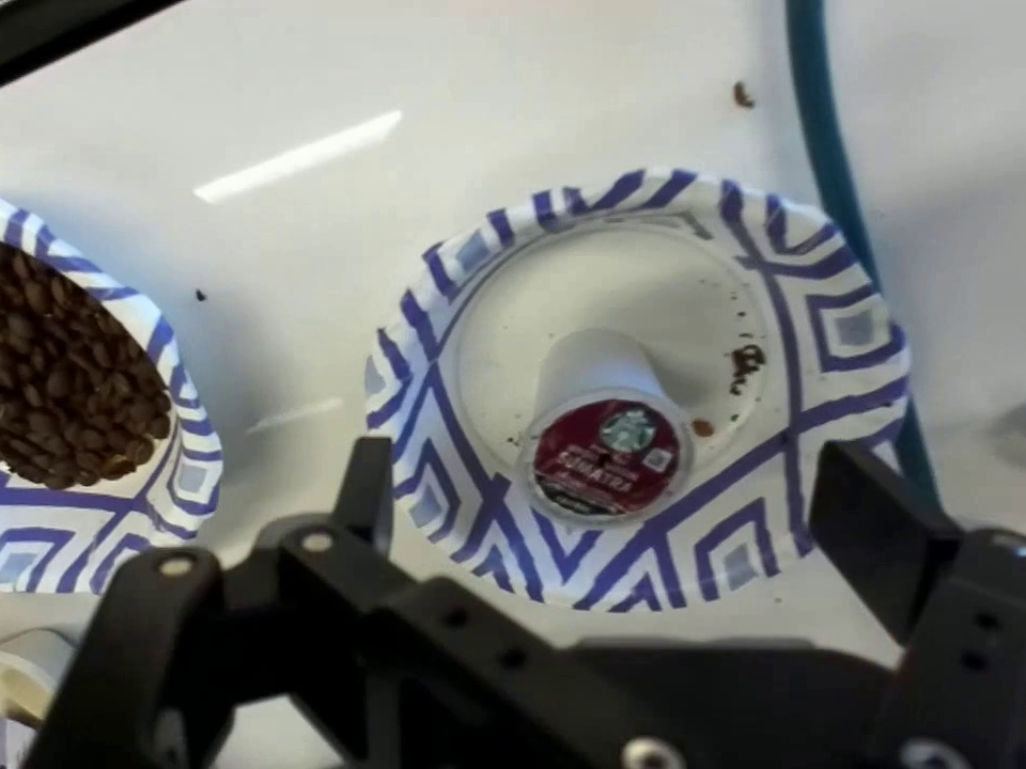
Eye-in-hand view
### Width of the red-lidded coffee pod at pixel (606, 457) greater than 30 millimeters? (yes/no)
Yes.

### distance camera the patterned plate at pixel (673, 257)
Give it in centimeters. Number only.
23.2

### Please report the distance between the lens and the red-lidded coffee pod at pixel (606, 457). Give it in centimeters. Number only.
21.7

